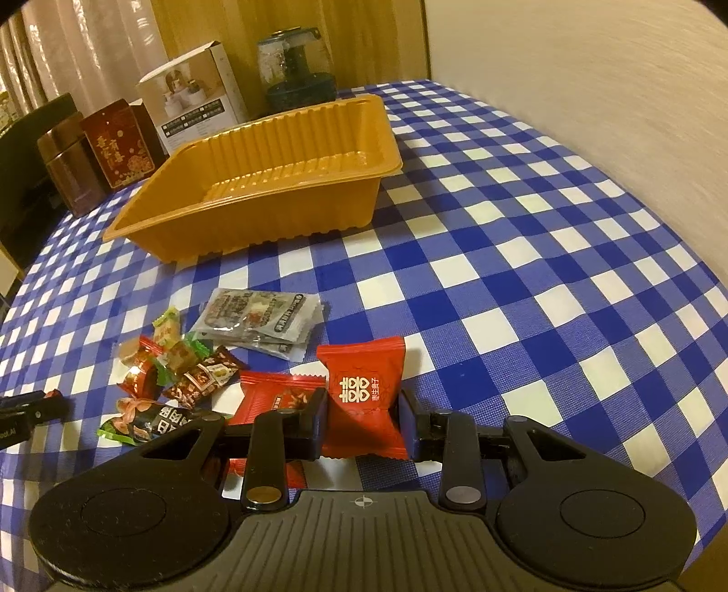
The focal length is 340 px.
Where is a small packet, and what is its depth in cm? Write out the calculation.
Pixel: (365, 373)
Edges: (360, 343), (363, 454)
Size in pixels = √((363 − 360)² + (454 − 343)²) = 111 px
Real size ≈ 4.7 cm
Depth = focal length × real size ÷ size in pixels = 340 × 4.7 ÷ 111 = 14.4 cm
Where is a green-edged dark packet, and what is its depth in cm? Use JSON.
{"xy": [145, 420], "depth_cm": 16.3}
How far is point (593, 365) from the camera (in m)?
0.168
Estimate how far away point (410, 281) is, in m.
0.233
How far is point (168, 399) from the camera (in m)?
0.204
